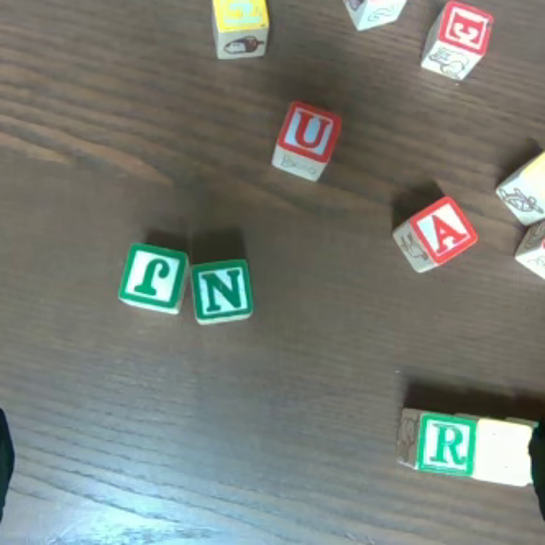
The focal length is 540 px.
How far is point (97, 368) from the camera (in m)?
0.290
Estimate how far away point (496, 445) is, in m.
0.270
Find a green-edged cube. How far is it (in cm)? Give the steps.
Location: (435, 435)
Opposite edges: (398, 436), (475, 450)
Span in pixels = √((475 - 398)² + (450 - 436)²) = 78 px
Actual span ≈ 4.0 cm
Depth = focal length × actual span / span in pixels = 540 × 4.0 / 78 = 27.7 cm
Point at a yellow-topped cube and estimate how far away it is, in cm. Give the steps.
Location: (238, 12)
Opposite edges: (213, 22), (267, 20)
Span in pixels = √((267 - 213)² + (22 - 20)²) = 54 px
Actual span ≈ 3.1 cm
Depth = focal length × actual span / span in pixels = 540 × 3.1 / 54 = 31.0 cm
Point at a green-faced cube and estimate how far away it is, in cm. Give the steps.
Location: (155, 268)
Opposite edges: (148, 309), (160, 248)
Span in pixels = √((160 - 148)² + (309 - 248)²) = 62 px
Actual span ≈ 3.2 cm
Depth = focal length × actual span / span in pixels = 540 × 3.2 / 62 = 27.9 cm
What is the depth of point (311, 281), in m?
0.310
